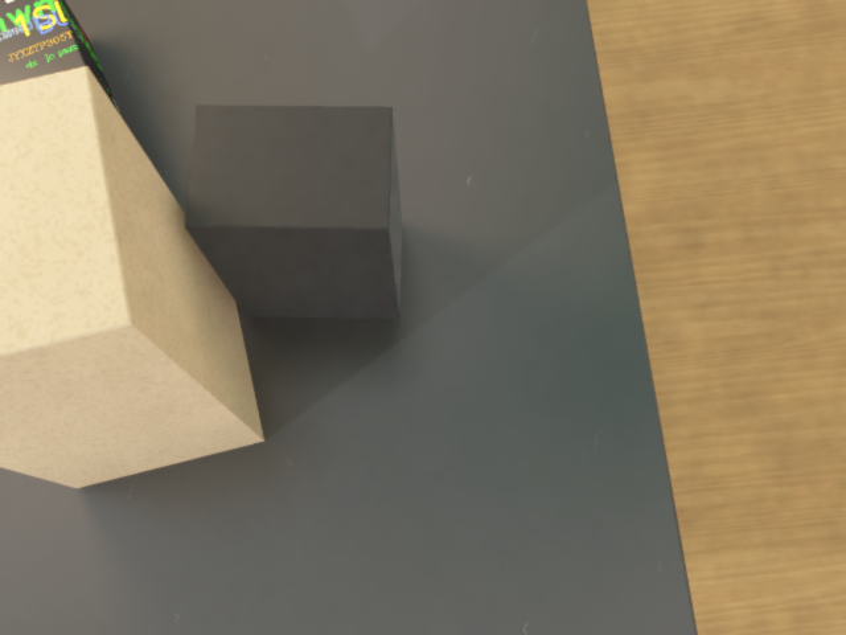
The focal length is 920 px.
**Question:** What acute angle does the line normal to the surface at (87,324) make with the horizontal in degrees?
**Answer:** 89°

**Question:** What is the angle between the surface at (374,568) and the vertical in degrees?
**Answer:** 90°

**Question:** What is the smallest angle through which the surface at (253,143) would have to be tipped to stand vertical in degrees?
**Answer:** 90°

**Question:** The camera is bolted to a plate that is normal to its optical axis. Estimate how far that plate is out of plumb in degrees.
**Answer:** 74°

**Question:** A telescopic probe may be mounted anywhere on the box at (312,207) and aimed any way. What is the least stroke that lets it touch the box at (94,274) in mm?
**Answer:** 4 millimetres

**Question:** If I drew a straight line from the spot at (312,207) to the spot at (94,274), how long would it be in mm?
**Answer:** 135 millimetres

